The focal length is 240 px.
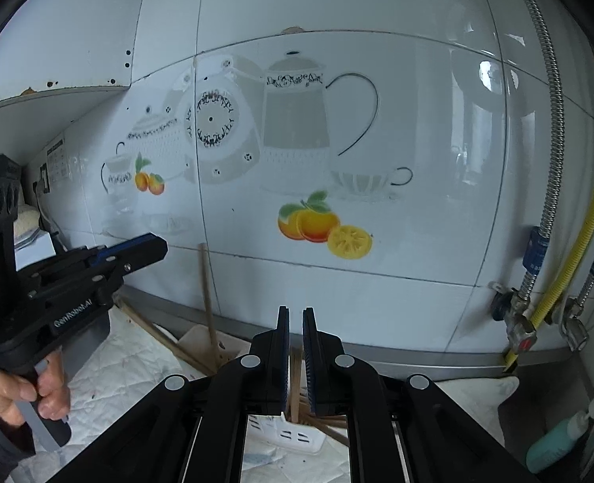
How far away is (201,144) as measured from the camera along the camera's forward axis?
0.25 metres

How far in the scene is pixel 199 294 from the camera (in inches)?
13.57

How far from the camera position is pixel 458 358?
254 mm

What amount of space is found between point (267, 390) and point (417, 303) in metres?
0.24

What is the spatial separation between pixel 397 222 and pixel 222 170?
19.3 cm

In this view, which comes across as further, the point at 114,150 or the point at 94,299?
the point at 114,150

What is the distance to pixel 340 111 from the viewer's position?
199 mm

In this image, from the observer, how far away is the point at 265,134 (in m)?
0.23

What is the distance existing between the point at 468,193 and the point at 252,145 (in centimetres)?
22.1

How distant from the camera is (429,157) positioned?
192mm

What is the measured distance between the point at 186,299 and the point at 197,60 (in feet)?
1.13

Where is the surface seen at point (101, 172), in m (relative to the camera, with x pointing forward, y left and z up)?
(0.311, 0.339, 0.125)

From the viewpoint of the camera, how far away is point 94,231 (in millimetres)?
381

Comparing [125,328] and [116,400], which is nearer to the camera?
[116,400]

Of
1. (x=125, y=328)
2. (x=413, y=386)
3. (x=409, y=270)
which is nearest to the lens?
(x=413, y=386)

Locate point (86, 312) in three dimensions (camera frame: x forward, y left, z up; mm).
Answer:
(83, 104, -34)

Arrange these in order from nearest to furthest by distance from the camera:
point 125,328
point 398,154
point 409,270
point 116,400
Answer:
1. point 398,154
2. point 409,270
3. point 116,400
4. point 125,328

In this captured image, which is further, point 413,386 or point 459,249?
point 459,249

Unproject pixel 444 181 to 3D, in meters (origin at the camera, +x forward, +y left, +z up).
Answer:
(0.196, -0.139, 0.058)

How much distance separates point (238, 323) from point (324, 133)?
277 millimetres

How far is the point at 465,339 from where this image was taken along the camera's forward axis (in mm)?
249

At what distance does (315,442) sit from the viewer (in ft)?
0.71

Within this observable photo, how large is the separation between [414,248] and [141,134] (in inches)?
14.48
